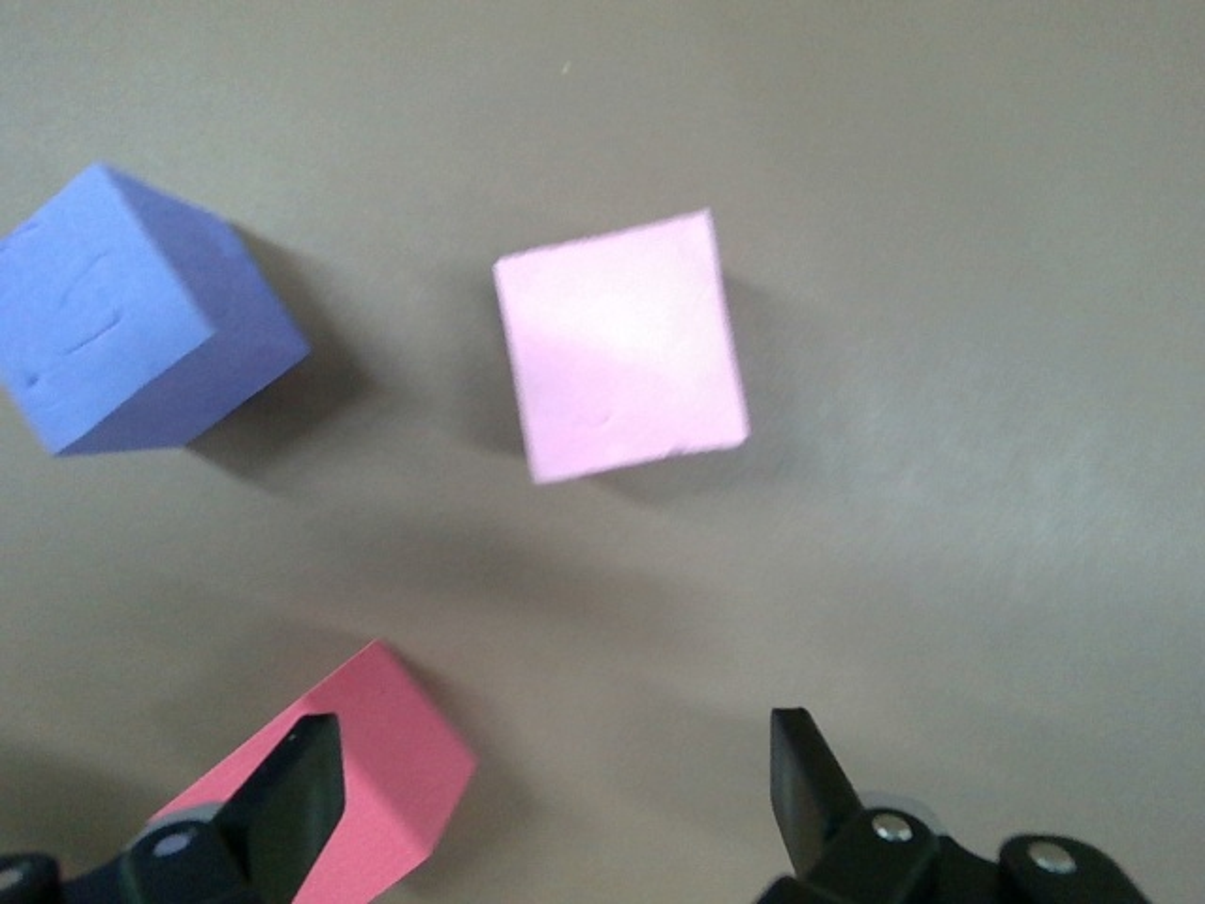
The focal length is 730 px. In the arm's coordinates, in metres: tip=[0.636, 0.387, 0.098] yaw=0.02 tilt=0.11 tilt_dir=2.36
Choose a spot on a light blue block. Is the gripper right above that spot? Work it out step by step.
Light blue block: at (144, 324)
Where the gripper would land: (595, 611)
Error right in the picture ~ -0.117 m
Error up in the picture ~ 0.095 m
Picture right, in the arm's axes = (cos(yaw), sin(yaw)) = (cos(0.02), sin(0.02)) = (1.000, 0.020)
Picture up, in the arm's axes = (-sin(yaw), cos(yaw)) = (-0.020, 1.000)
Move = error right * picture right + error up * picture up = -0.117 * (1.000, 0.020) + 0.095 * (-0.020, 1.000) = (-0.119, 0.093) m
Target = tip + move = (0.636, 0.387) + (-0.119, 0.093) = (0.517, 0.480) m
Distance to move = sqrt((-0.119)**2 + 0.093**2) = 0.151 m
Lined up (within 0.02 m)? 0.151 >= 0.02, so no
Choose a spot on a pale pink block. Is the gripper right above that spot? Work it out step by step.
Pale pink block: at (616, 319)
Where the gripper would land: (595, 611)
Error right in the picture ~ 0.013 m
Error up in the picture ~ 0.095 m
Picture right, in the arm's axes = (cos(yaw), sin(yaw)) = (cos(0.02), sin(0.02)) = (1.000, 0.020)
Picture up, in the arm's axes = (-sin(yaw), cos(yaw)) = (-0.020, 1.000)
Move = error right * picture right + error up * picture up = 0.013 * (1.000, 0.020) + 0.095 * (-0.020, 1.000) = (0.011, 0.095) m
Target = tip + move = (0.636, 0.387) + (0.011, 0.095) = (0.647, 0.482) m
Distance to move = sqrt(0.011**2 + 0.095**2) = 0.096 m
Lined up (within 0.02 m)? 0.096 >= 0.02, so no
